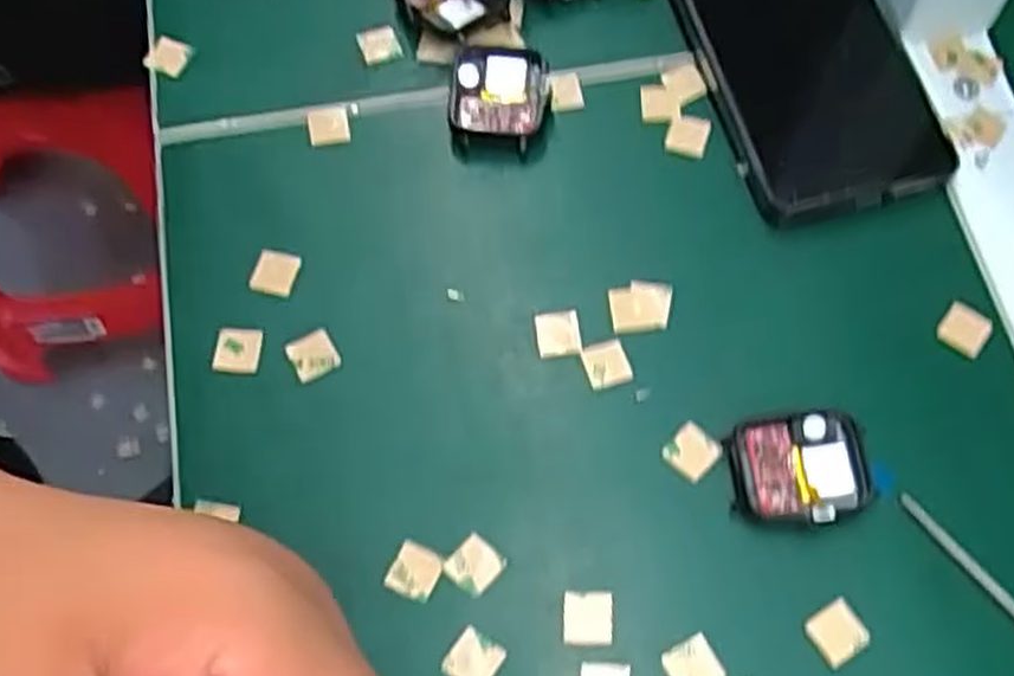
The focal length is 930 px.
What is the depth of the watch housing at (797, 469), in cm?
31.2
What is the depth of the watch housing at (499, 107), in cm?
37.0
